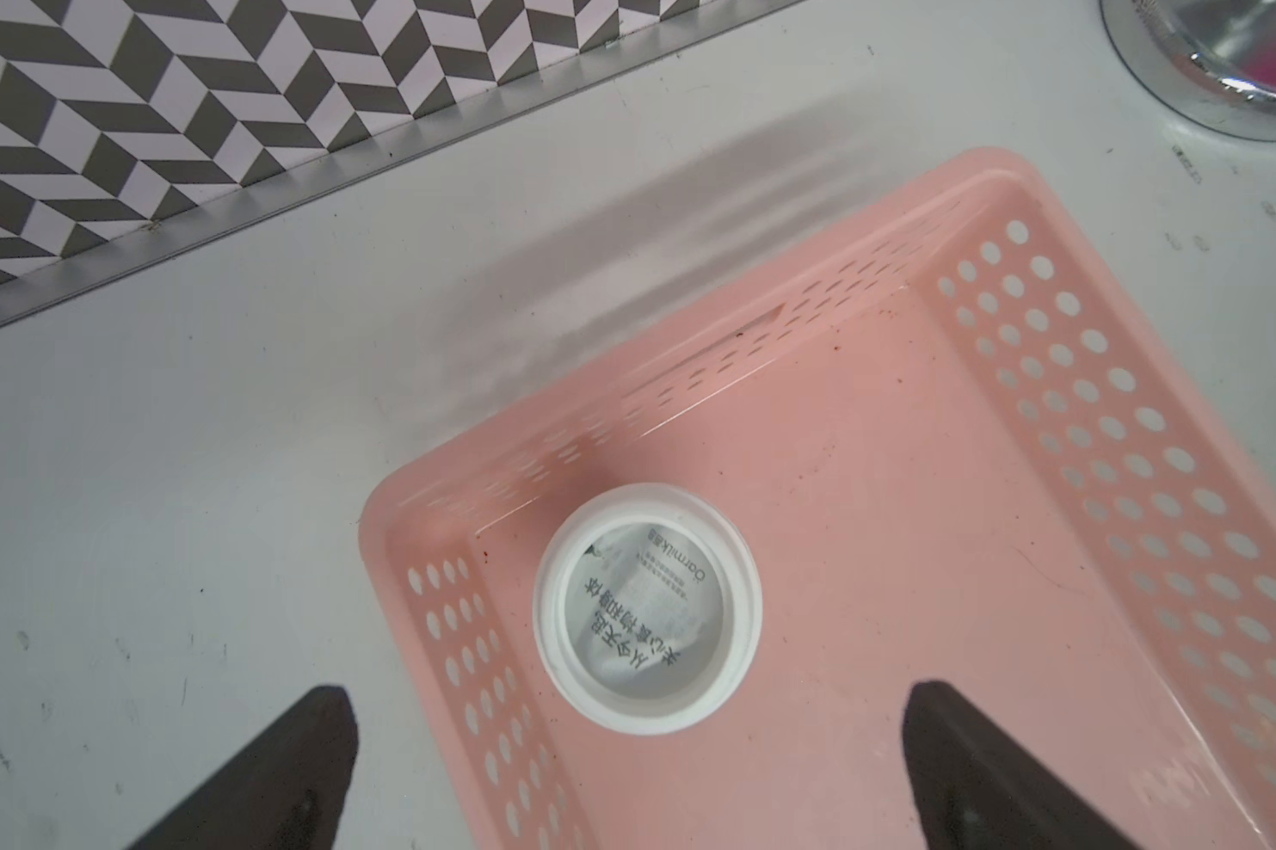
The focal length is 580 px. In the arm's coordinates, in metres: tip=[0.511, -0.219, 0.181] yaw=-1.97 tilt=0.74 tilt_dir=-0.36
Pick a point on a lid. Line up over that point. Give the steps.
Lid: pixel (644, 618)
Spot straight below the gripper: (604, 621)
Gap right in the image ≈ 0.013 m
Gap up in the image ≈ 0.001 m
Image right, in the arm's axes = (cos(yaw), sin(yaw)) = (cos(-1.97), sin(-1.97)) = (-0.389, -0.921)
Image up, in the arm's axes = (-sin(yaw), cos(yaw)) = (0.921, -0.389)
Move = gap right × image right + gap up × image up = 0.013 × (-0.389, -0.921) + 0.001 × (0.921, -0.389) = (-0.004, -0.012) m
New position = tip + move = (0.511, -0.219) + (-0.004, -0.012) = (0.507, -0.231) m
Length of the move = √((-0.004)² + (-0.012)²) = 0.013 m
Lined up to begin with (within 0.02 m)? 0.013 < 0.02, so yes
